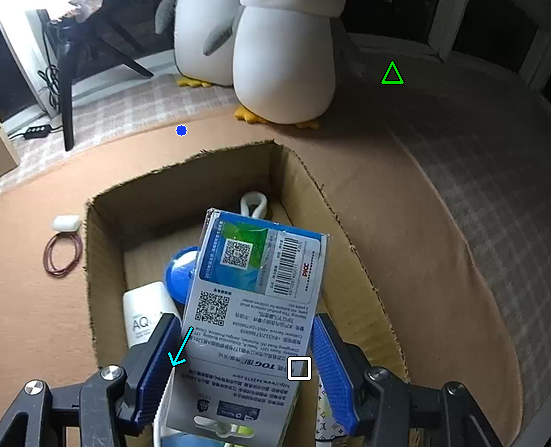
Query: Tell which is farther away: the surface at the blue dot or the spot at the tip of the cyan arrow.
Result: surface at the blue dot
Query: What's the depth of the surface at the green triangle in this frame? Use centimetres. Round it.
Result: 46
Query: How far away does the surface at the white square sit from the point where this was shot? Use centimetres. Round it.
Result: 11
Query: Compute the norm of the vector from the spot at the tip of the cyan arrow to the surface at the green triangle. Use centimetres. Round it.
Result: 58
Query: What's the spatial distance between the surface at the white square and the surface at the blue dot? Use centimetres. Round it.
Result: 30
